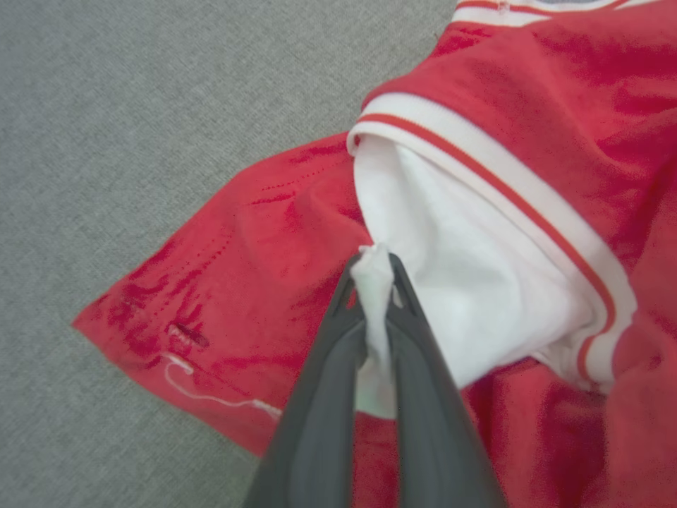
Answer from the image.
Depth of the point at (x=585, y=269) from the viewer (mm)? That's 100 mm.
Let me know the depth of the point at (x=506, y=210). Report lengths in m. Approximately 0.101 m.
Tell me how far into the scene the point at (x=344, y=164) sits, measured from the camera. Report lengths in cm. I'd estimate 12.5 cm.
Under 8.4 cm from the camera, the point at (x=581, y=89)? No.
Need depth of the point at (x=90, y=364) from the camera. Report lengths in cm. 12.9 cm.
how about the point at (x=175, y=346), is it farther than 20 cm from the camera No.
